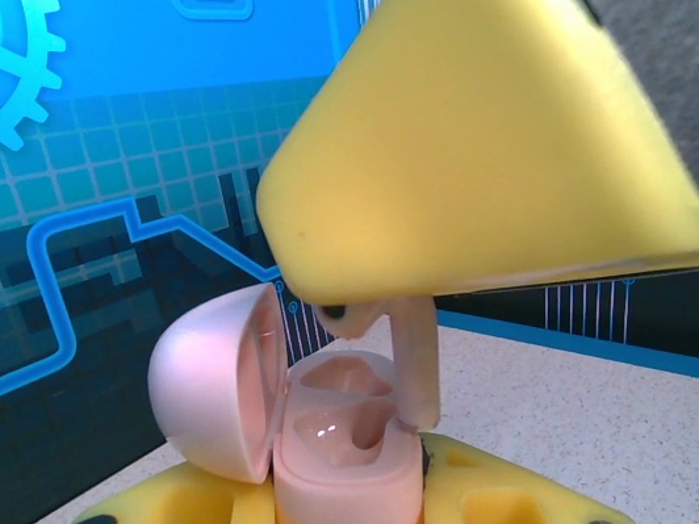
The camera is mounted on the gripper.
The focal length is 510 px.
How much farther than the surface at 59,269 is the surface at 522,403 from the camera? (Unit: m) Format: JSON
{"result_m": 0.080}

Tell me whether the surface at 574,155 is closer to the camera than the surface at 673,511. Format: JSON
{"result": true}

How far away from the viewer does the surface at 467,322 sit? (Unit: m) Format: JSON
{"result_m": 0.853}

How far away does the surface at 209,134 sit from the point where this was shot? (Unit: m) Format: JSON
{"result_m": 0.630}

